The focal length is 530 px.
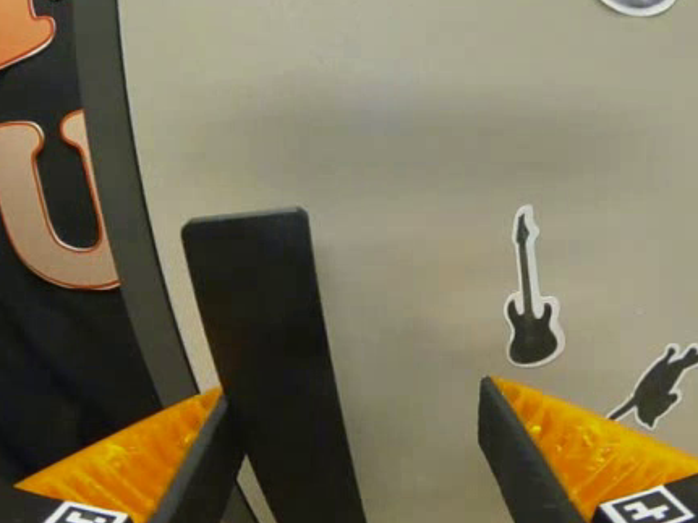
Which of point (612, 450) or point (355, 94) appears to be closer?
point (612, 450)

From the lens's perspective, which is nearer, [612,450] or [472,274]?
[612,450]

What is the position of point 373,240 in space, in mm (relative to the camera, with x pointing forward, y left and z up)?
(151, -7, 7)

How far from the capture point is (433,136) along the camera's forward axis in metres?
0.141

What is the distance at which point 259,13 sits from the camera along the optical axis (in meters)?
0.126

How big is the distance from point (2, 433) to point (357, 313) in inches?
39.49

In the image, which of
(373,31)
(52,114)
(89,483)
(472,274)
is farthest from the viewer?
(52,114)

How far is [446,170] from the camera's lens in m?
0.145

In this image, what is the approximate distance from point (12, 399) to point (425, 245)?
96.1 centimetres

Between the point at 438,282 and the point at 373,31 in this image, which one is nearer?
the point at 373,31

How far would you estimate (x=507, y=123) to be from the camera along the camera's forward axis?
0.462 ft

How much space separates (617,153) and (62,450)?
105.0 centimetres

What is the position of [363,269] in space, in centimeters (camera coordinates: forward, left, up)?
(15.4, -0.4, -0.3)

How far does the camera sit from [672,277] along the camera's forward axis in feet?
0.533

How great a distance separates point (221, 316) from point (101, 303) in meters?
0.696

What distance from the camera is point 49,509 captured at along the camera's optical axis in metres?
0.076

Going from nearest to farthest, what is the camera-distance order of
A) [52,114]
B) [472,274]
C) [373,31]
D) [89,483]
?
[89,483] < [373,31] < [472,274] < [52,114]

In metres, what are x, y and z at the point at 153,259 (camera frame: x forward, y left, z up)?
(0.141, 0.054, -0.001)

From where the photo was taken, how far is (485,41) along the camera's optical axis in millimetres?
132

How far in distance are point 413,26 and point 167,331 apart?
4.76 inches

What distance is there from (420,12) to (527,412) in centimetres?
12.9

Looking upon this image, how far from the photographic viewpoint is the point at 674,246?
6.22 inches

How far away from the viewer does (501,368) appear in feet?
0.559
